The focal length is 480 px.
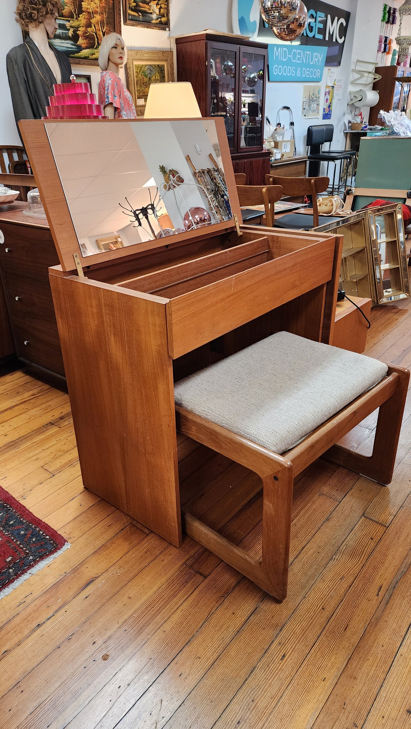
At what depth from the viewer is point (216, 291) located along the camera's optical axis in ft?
3.92

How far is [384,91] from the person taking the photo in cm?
781

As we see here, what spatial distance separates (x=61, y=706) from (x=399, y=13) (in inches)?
410

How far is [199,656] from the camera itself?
1.12 metres

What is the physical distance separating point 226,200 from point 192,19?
3410mm

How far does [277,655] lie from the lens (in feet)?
3.68

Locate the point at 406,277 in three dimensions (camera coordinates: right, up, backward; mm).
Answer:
(1314, 572, -3152)

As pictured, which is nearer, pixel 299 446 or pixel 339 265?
pixel 299 446

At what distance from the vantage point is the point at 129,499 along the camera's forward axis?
1483 mm

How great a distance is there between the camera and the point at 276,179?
2881 mm

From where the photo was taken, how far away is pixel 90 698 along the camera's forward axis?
41.1 inches

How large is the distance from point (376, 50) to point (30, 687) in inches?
368

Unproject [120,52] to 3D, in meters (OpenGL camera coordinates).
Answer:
(-0.59, 2.17, -3.33)

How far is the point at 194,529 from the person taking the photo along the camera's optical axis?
1.40 m

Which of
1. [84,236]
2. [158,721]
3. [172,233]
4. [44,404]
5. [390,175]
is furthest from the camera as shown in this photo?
[390,175]

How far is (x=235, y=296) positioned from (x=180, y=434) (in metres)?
0.95

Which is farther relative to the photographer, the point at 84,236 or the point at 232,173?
the point at 232,173

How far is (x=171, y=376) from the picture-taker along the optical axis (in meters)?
1.18

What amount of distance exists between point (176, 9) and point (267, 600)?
4.49 meters

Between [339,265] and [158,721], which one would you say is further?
[339,265]

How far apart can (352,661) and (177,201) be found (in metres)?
1.36

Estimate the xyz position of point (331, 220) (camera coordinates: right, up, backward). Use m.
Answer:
(0.78, 0.90, -2.99)

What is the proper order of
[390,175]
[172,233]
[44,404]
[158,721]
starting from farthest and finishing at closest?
[390,175]
[44,404]
[172,233]
[158,721]
